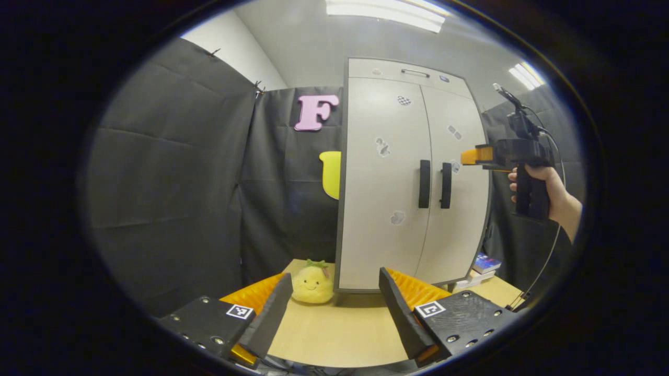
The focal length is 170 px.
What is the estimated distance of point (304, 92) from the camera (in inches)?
39.78

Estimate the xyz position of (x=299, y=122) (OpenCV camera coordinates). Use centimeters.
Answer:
(-22.0, -49.3, 99.0)

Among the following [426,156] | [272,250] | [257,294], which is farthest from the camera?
[272,250]

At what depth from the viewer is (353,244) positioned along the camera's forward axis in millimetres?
484

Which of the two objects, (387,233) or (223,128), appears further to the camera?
(223,128)

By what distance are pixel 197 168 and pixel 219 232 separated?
0.41 metres

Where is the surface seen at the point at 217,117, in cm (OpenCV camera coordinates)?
(-66.2, -47.1, 69.8)

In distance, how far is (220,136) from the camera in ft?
2.47

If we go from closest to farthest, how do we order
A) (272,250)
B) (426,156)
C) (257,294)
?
(257,294) → (426,156) → (272,250)

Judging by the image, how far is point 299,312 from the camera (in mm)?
486

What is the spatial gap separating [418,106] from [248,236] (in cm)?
119.4

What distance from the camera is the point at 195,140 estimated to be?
0.58 meters

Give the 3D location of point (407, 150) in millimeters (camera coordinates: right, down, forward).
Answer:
(225, -137, 458)

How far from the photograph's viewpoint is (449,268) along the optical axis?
0.46 metres

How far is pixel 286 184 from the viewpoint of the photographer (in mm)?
960

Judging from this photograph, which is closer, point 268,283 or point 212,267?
point 268,283

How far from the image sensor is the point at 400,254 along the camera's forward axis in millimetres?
471

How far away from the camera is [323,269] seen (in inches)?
23.87

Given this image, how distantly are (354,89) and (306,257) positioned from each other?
40.35 inches

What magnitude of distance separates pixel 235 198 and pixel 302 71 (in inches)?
80.11

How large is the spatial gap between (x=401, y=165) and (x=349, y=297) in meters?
0.65

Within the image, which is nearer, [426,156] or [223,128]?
[426,156]

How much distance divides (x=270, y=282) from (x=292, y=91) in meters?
1.28
